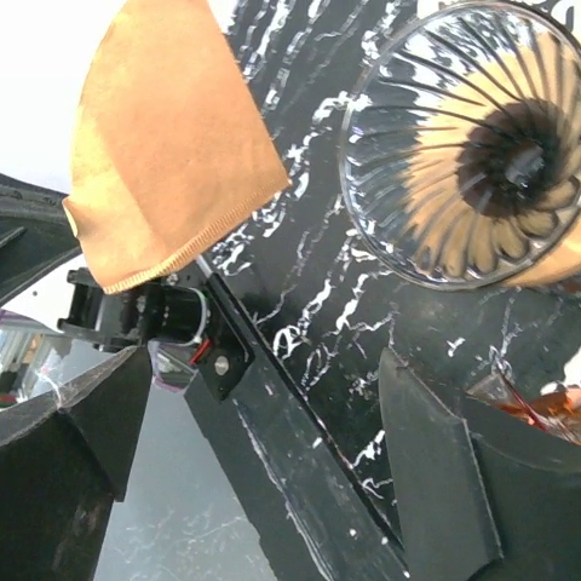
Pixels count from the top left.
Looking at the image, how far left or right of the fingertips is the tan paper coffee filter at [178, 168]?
left 1.5 inches
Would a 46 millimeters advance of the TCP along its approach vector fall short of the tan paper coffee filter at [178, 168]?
yes
